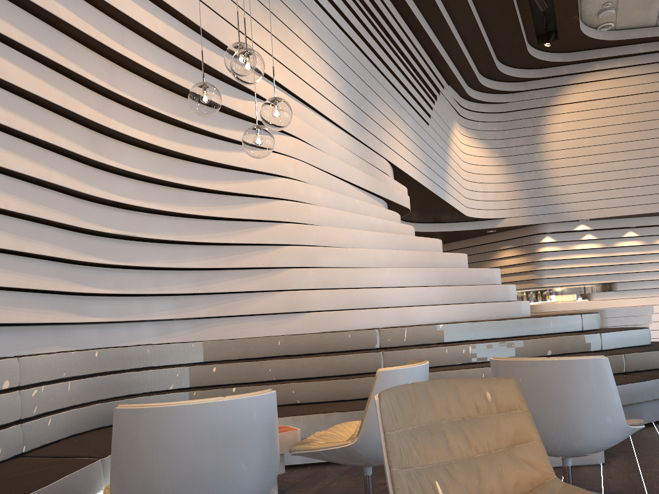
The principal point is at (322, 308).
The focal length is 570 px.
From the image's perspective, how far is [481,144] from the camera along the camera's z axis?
11495mm

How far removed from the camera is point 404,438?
174 cm

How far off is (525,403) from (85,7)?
2819mm

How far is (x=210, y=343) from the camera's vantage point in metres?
4.34

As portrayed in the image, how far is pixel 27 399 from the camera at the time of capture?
10.3ft

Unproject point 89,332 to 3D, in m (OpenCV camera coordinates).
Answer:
(-1.56, 0.16, 3.77)

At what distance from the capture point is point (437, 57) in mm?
9344

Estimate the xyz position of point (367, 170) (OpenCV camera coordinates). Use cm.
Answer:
(49, -149, 615)

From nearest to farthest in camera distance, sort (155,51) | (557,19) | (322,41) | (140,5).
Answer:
(140,5)
(155,51)
(322,41)
(557,19)

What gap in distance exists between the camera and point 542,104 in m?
11.4

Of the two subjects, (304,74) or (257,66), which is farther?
(304,74)

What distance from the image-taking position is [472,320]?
5.34 metres

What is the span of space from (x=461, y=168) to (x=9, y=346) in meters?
9.43

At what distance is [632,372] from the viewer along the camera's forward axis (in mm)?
5011

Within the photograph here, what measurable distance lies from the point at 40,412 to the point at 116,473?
64.5 inches

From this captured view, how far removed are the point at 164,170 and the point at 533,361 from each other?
8.46 ft

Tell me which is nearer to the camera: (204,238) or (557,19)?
(204,238)

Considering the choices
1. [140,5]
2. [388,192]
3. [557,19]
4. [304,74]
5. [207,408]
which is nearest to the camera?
[207,408]

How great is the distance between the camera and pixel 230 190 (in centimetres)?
416

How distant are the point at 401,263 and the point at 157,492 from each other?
3.84 meters

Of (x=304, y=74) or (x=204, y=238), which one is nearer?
(x=204, y=238)

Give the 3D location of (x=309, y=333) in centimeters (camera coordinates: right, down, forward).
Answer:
(-10, 20, 457)

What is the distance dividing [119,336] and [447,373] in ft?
8.13
